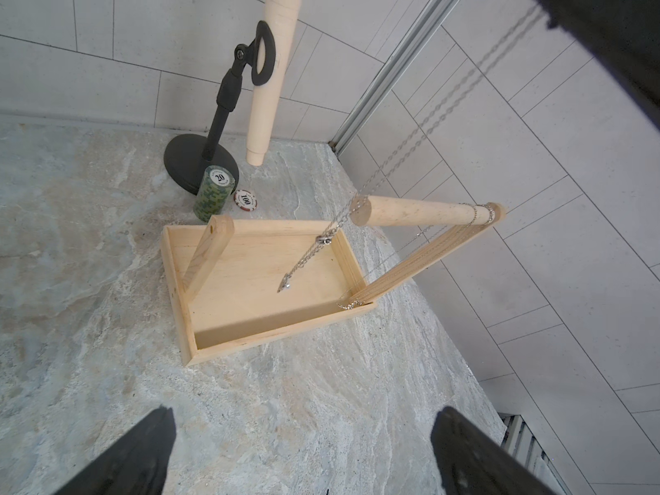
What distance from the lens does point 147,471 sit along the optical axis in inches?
2.77

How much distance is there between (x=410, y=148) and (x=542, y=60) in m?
0.24

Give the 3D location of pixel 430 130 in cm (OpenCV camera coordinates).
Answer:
(21.2, -23.4, 63.1)

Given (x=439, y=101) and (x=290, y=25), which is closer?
(x=290, y=25)

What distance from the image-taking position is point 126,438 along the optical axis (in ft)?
0.23

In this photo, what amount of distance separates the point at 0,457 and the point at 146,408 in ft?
0.32

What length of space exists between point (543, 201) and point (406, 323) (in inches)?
12.49

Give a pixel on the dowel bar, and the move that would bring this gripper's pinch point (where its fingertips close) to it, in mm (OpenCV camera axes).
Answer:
(420, 211), offset (73, -78, 115)

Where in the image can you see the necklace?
(324, 239)

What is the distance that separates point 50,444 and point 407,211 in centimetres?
32.0

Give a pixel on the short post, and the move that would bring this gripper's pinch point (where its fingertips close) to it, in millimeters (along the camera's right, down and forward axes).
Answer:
[208, 257], offset (-101, -46, 146)

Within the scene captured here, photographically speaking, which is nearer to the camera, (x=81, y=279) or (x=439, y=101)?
(x=81, y=279)

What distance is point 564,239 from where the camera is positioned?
529 millimetres

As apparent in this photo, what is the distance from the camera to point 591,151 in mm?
496

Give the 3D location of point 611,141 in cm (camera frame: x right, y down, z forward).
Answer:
(42.9, -15.2, 48.1)

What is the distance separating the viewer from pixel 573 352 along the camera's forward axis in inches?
21.44

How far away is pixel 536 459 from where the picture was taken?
57.0cm

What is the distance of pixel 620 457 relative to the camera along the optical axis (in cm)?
52.5

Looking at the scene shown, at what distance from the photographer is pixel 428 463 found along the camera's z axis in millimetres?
409
